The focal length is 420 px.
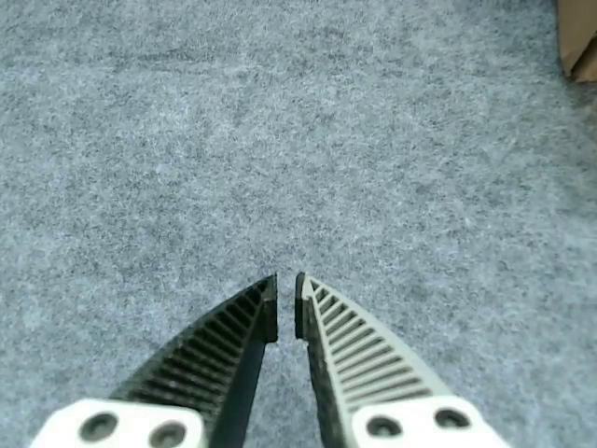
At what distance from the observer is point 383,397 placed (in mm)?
82

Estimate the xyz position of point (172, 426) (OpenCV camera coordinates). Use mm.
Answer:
(-20, 35, 71)

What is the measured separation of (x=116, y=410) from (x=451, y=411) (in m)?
0.059

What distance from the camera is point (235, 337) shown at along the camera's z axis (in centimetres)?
10.2

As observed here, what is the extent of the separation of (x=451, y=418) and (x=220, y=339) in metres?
0.051

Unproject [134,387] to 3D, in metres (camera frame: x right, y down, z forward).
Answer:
(-0.031, 0.034, 0.084)

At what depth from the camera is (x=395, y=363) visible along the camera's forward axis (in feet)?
0.298

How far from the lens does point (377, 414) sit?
73mm

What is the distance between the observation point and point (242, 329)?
0.106 metres

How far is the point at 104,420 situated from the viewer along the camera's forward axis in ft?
0.237

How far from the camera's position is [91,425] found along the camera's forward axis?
7.1 cm

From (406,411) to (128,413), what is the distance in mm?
48

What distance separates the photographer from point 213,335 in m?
0.101

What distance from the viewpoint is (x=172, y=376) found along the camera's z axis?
88 millimetres

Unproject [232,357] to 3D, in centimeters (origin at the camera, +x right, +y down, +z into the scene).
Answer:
(-1.3, 3.2, 9.6)
